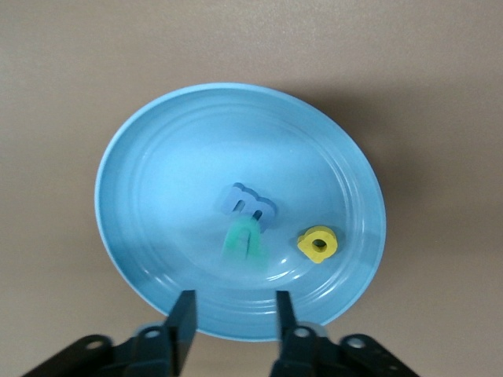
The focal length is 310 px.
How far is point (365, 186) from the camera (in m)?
0.184
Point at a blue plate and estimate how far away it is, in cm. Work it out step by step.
Location: (207, 137)
Endpoints: (108, 147), (374, 274)
Apparent size = √((374 - 108)² + (274 - 147)²) = 295 px
True size ≈ 19.0 cm
Depth = focal length × true size / apparent size = 310 × 19.0 / 295 = 20.0 cm
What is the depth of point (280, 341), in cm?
12.0
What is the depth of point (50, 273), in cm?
28.0
